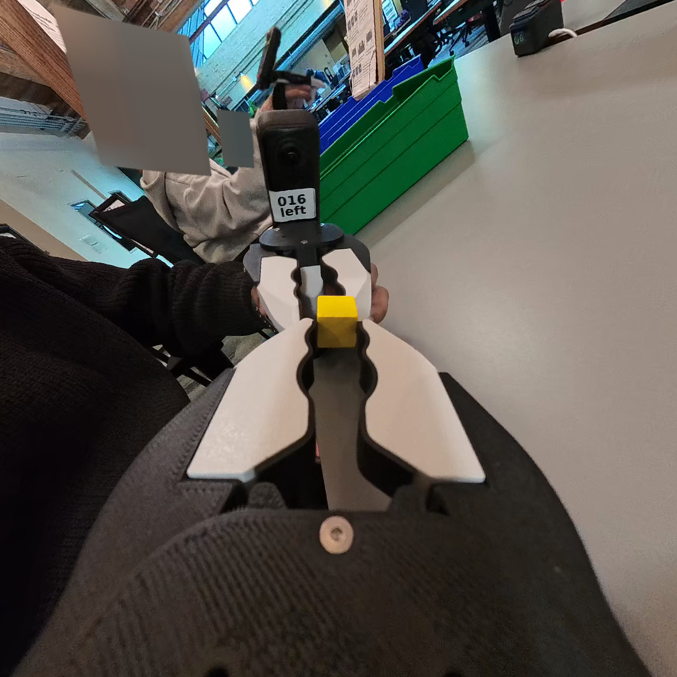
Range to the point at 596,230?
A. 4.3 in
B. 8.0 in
B. 8.0 in
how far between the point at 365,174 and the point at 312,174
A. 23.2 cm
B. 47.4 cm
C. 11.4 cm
A. 23.2 cm
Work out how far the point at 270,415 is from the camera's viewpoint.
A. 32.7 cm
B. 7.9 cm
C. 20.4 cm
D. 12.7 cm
B. 7.9 cm
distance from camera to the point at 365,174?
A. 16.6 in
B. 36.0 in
A. 16.6 in
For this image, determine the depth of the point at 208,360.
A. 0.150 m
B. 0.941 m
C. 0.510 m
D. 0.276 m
C. 0.510 m
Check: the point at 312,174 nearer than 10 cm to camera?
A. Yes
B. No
B. No
